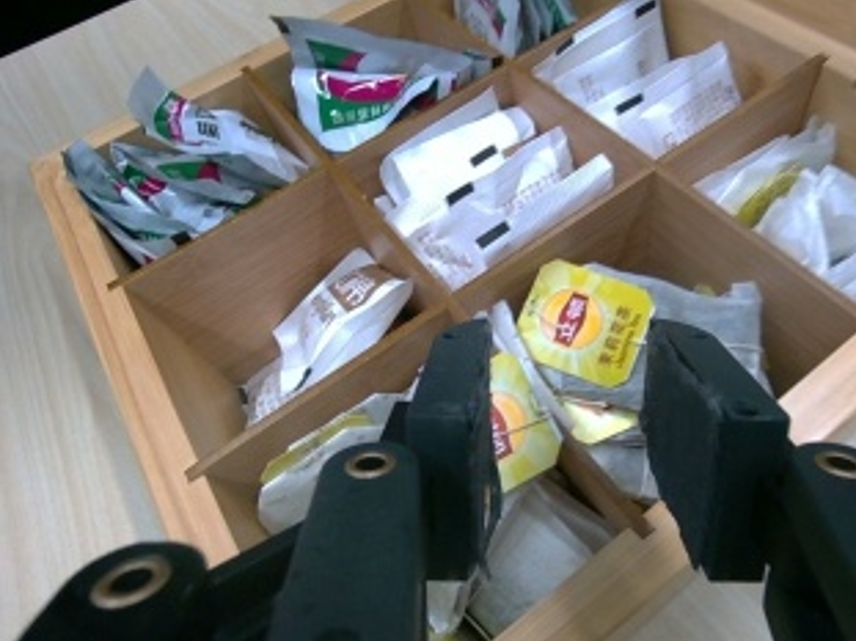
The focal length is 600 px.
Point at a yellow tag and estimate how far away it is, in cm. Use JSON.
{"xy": [584, 320], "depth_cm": 15.6}
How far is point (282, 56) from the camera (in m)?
0.22
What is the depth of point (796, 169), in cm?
18.2
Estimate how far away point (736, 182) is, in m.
0.17
